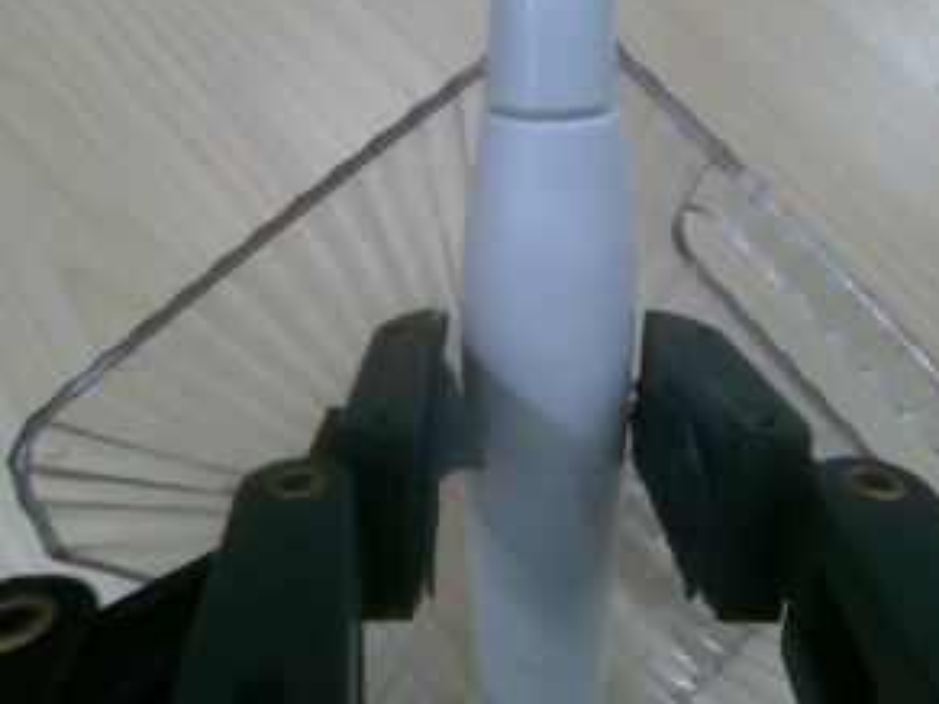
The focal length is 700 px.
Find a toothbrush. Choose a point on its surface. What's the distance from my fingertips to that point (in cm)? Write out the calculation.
Where the fingertips would meet: at (531, 373), depth ≈ 11.2 cm
Toothbrush: at (550, 214), depth ≈ 7.8 cm
Forward = object depth − fingertip depth = 7.8 − 11.2 = -3.4 cm
Right of the fingertips ≈ -0.1 cm
Down from the fingertips ≈ -2.0 cm
Straight-line distance = √(forward² + right² + down²) = √((-3.4)² + (-0.1)² + (-2.0)²) = 3.9 cm
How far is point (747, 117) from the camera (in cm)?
21.3
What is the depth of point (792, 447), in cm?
7.0
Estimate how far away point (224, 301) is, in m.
0.199
